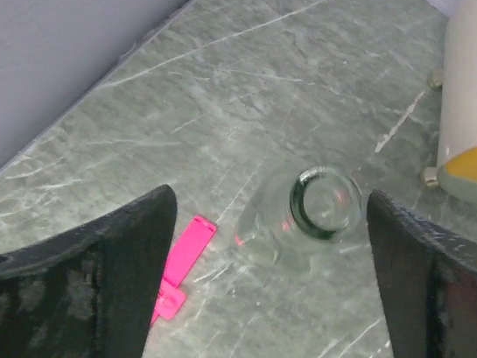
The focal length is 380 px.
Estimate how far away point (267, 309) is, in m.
0.37
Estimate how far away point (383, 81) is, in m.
0.46
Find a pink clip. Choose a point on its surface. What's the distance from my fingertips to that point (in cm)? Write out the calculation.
Where the fingertips would meet: at (270, 194), depth ≈ 14.9 cm
Pink clip: at (195, 237), depth ≈ 37.0 cm
Ahead = object depth − fingertip depth = 37.0 − 14.9 = 22.1 cm
Right of the fingertips ≈ -8.3 cm
Down from the fingertips ≈ 6.8 cm
Distance = √(ahead² + right² + down²) = √(22.1² + (-8.3)² + 6.8²) = 24.6 cm
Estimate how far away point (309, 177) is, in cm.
14.5
